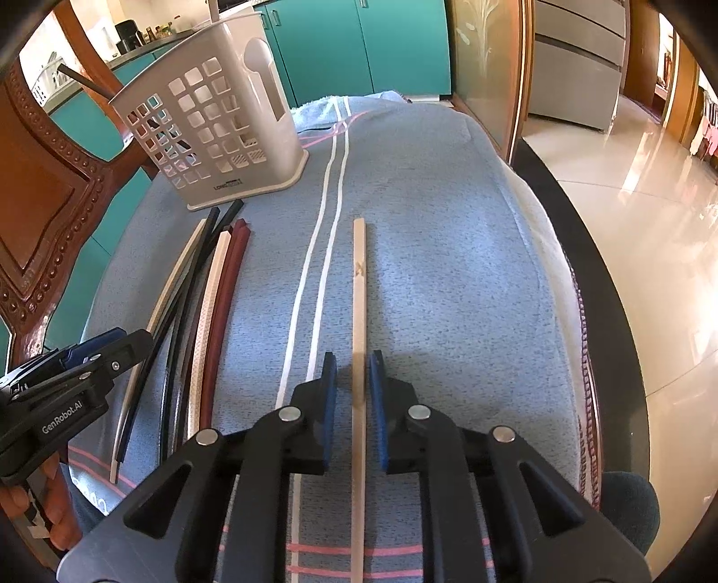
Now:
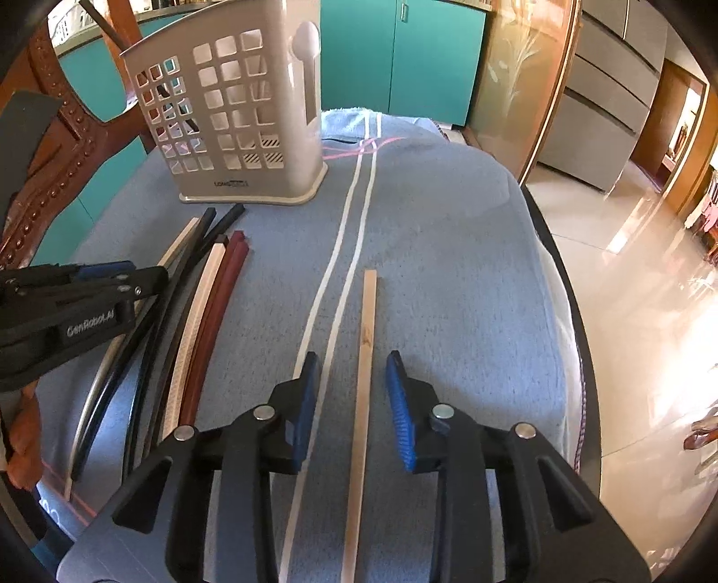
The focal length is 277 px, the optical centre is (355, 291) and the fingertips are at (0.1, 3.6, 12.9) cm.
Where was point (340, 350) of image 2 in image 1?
[330, 290]
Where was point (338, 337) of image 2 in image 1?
[328, 279]
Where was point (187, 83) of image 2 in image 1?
[171, 112]
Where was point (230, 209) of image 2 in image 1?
[231, 206]
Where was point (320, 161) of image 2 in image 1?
[299, 149]
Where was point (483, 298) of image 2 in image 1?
[454, 225]
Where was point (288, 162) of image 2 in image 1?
[268, 154]
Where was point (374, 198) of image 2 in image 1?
[348, 167]
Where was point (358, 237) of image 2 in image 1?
[337, 200]
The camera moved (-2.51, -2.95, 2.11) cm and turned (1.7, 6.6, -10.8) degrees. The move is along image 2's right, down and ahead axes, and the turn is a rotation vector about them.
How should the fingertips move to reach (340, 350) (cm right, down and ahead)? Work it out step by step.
In image 1: (330, 290)
Lens distortion: small
Without the rotation = (330, 290) rotated by (-1.7, -6.6, 10.8) degrees = (297, 290)
Parallax in y = 290 - 350 = -60 px
Pixels from centre = 290 - 291 = -1 px
Depth = (focal length · move down - pixels from centre · move ahead) / parallax = (277 · (-2.95) - (-1) · 2.11) / (-60) = (-817.15 - (-2.11)) / (-60) = -815.04 / (-60) = 13.6 cm
Right of the camera = (x - centre x) · depth / focal length = (340 - 355) · 13.6 / 277 = -0.7 cm
Down from the camera = (y - centre y) · depth / focal length = (350 - 291) · 13.6 / 277 = 2.9 cm
Offset = (right, down, depth) - fingertips = (-0.7, 2.9, 13.6) - (0.1, 3.6, 12.9) = (-0.8, -0.7, 0.7) cm
Between the fingers? maybe
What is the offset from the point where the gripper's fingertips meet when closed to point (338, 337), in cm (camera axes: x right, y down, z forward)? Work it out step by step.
In image 1: (328, 279)
Lens distortion: small
Without the rotation = (328, 279) rotated by (-1.7, -6.6, 10.8) degrees = (298, 279)
Parallax in y = 279 - 337 = -58 px
Pixels from centre = 279 - 291 = -12 px
Depth = (focal length · move down - pixels from centre · move ahead) / parallax = (277 · (-2.95) - (-12) · 2.11) / (-58) = (-817.15 - (-25.32)) / (-58) = -791.83 / (-58) = 13.7 cm
Right of the camera = (x - centre x) · depth / focal length = (338 - 355) · 13.7 / 277 = -0.8 cm
Down from the camera = (y - centre y) · depth / focal length = (337 - 291) · 13.7 / 277 = 2.3 cm
Offset = (right, down, depth) - fingertips = (-0.8, 2.3, 13.7) - (0.1, 3.6, 12.9) = (-0.9, -1.3, 0.8) cm
Between the fingers? maybe
